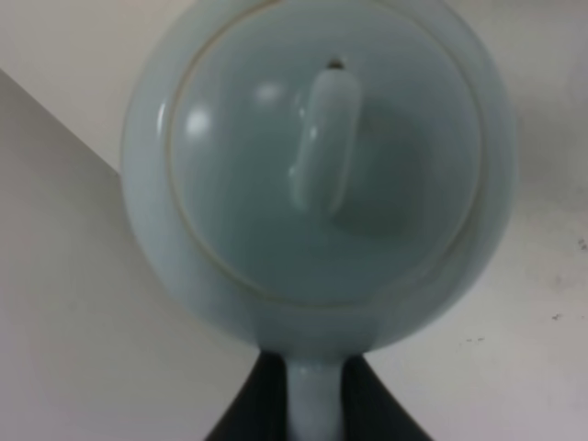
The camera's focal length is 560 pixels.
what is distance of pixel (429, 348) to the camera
About 301 mm
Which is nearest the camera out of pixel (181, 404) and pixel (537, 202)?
Pixel (537, 202)
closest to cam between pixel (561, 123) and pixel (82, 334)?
Pixel (561, 123)
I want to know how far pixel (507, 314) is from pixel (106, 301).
About 260 mm
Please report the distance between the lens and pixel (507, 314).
About 254 mm
